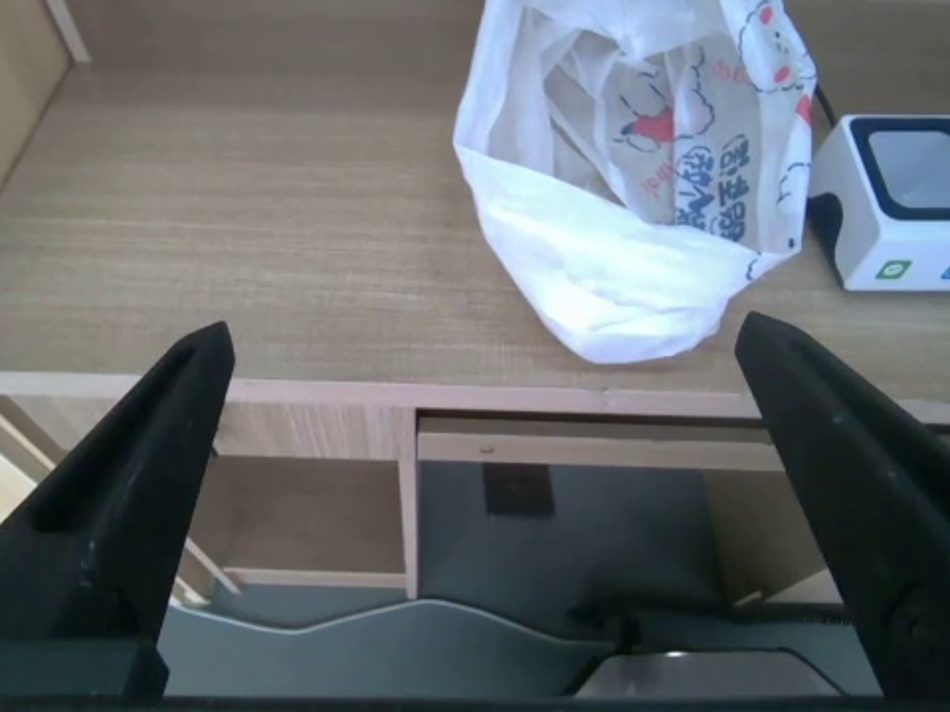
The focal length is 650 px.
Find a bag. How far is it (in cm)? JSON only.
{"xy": [634, 137], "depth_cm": 52.8}
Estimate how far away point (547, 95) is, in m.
0.539
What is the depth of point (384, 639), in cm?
98.1
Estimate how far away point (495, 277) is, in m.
0.447
